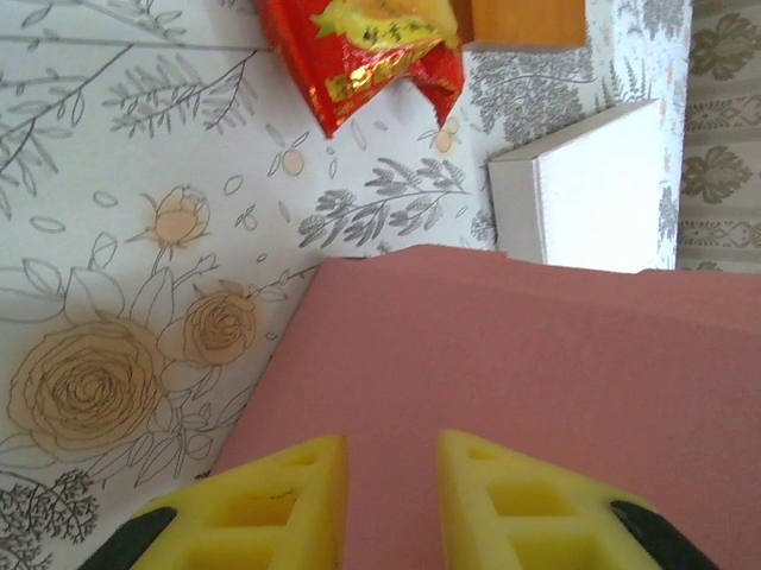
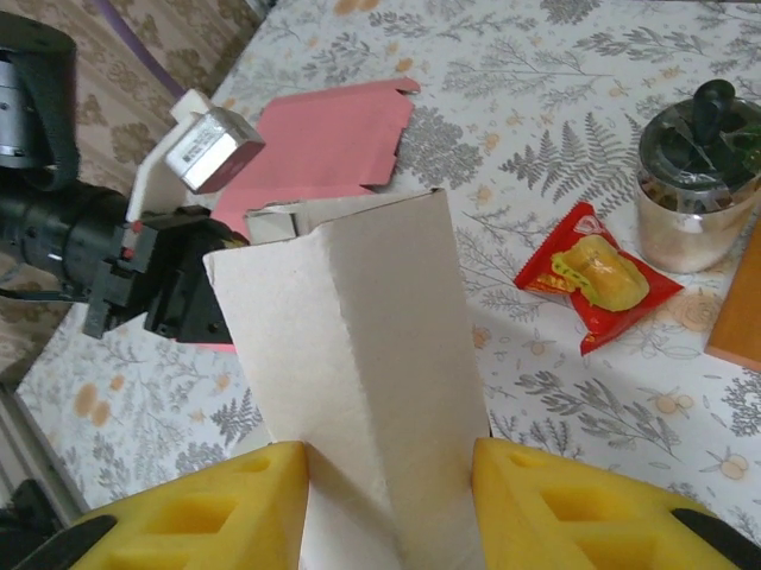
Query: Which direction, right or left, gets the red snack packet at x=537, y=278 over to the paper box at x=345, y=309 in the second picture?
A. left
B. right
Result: A.
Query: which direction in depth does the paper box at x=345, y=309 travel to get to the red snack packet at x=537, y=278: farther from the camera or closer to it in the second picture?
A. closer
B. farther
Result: B.
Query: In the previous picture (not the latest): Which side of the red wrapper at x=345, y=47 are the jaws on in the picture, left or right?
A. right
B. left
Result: A.
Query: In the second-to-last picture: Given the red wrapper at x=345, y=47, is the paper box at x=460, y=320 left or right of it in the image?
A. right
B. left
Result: A.
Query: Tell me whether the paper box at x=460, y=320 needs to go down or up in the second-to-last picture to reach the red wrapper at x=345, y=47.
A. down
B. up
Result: B.
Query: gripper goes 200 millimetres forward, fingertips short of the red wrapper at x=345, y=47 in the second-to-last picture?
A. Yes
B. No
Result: B.
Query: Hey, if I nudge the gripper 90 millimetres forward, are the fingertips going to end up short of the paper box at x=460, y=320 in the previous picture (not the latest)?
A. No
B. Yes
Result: A.
